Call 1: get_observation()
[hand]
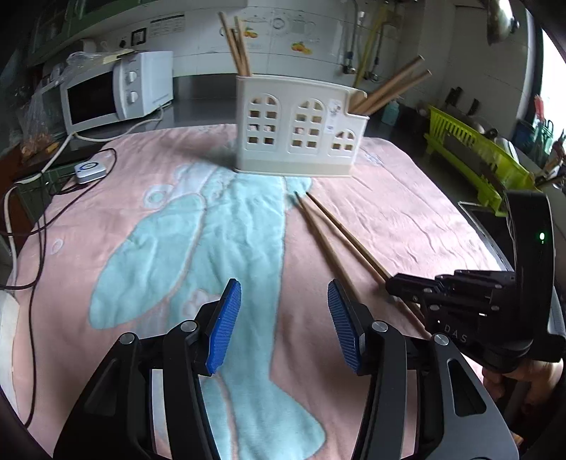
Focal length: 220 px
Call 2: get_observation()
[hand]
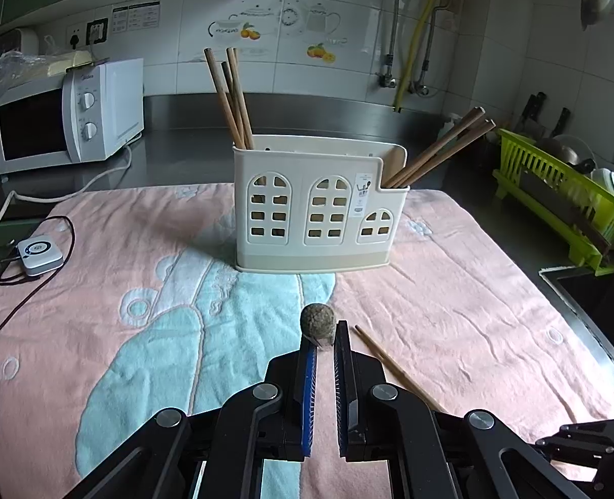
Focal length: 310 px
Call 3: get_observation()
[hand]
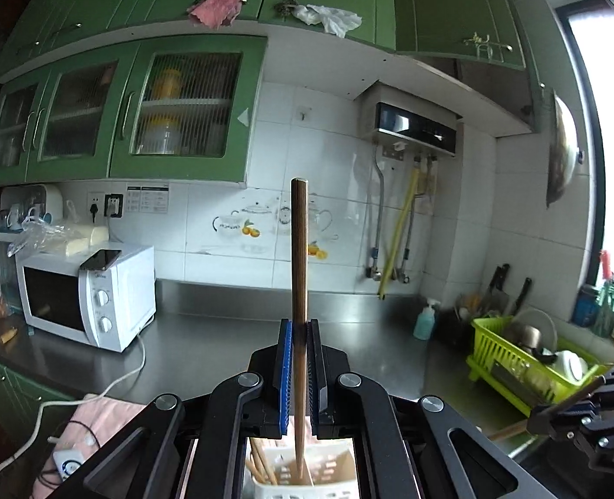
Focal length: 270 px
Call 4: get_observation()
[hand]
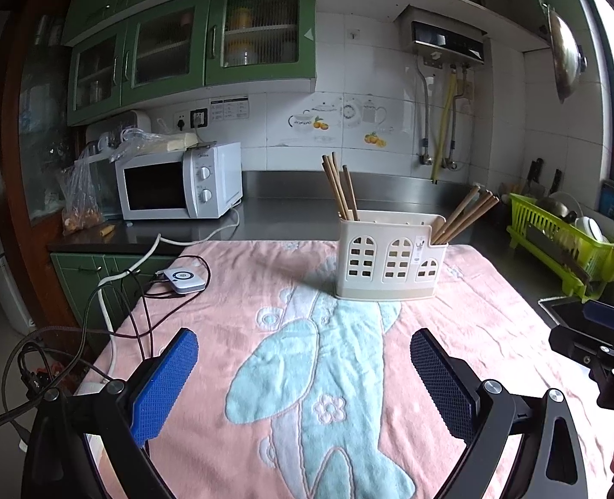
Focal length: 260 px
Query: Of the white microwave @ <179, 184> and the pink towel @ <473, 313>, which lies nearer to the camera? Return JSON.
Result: {"result": "pink towel"}
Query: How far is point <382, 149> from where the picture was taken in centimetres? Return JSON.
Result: {"result_cm": 109.0}
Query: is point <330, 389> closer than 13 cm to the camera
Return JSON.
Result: {"result": false}
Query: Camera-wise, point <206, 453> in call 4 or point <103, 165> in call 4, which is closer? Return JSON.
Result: {"result": "point <206, 453> in call 4"}
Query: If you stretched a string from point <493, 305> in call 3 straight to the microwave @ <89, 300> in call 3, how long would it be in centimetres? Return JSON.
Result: {"result_cm": 140.4}
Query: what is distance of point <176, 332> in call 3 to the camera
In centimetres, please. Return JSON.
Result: {"result_cm": 76.2}
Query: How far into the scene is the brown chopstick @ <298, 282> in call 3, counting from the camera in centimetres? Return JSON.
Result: {"result_cm": 11.8}
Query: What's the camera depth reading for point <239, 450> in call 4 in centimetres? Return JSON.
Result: {"result_cm": 20.3}
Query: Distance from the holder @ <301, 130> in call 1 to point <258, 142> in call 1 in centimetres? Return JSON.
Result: {"result_cm": 6.2}
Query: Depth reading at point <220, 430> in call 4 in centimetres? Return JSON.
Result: {"result_cm": 22.1}
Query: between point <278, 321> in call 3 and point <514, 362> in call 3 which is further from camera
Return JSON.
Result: {"result": "point <278, 321> in call 3"}
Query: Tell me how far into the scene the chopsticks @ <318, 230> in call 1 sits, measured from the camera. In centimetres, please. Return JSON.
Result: {"result_cm": 24.1}
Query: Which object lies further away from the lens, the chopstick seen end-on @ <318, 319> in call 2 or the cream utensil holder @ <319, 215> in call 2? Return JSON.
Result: {"result": "cream utensil holder"}
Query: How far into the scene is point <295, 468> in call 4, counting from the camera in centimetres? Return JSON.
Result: {"result_cm": 19.0}
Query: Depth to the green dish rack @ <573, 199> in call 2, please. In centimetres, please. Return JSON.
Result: {"result_cm": 48.4}
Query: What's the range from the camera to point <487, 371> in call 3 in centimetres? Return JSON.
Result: {"result_cm": 58.9}
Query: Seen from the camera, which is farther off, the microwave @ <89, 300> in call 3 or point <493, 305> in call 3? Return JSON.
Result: {"result": "point <493, 305> in call 3"}
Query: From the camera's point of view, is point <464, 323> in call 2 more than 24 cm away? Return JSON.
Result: {"result": true}
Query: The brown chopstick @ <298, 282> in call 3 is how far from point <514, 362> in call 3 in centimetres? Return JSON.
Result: {"result_cm": 72.9}
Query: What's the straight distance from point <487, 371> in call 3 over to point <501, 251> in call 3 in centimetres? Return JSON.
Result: {"result_cm": 54.4}
